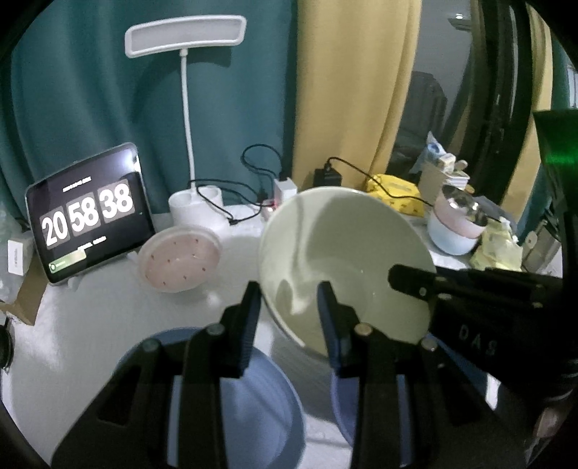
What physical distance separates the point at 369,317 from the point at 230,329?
0.384 feet

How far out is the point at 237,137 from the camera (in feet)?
1.14

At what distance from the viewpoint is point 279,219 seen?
14.4 centimetres

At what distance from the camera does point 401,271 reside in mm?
135

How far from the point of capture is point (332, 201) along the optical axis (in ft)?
0.55

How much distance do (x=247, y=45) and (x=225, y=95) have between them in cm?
9.2

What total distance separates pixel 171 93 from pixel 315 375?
0.42m

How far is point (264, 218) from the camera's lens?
0.41 metres

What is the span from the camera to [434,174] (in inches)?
16.49

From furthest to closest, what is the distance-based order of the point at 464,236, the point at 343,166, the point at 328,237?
1. the point at 343,166
2. the point at 464,236
3. the point at 328,237

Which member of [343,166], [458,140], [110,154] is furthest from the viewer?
[458,140]

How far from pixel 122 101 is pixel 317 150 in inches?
14.86

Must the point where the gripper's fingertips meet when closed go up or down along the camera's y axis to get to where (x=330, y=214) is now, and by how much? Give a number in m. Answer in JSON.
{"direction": "up", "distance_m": 0.050}

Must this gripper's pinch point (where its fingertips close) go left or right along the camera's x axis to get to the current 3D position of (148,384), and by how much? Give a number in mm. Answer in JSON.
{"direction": "left", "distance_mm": 43}

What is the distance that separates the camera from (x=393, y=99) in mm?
324

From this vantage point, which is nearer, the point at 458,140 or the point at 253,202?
the point at 253,202

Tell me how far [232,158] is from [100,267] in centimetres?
31.0

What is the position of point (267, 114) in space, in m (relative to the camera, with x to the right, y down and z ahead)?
(-0.036, -0.209, 0.348)

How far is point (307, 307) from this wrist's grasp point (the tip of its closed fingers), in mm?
42

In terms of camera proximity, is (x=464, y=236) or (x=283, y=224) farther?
(x=464, y=236)

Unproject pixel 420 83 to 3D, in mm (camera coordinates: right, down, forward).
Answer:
(609, -689, 705)

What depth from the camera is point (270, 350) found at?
0.23 meters

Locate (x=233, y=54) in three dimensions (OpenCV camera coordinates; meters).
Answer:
(-0.081, -0.268, 0.245)

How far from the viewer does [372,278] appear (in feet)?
0.57

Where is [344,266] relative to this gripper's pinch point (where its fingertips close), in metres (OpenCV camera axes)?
(0.049, -0.007, 0.055)

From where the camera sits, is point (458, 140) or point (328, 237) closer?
point (328, 237)

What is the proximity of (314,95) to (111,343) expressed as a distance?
0.47 m
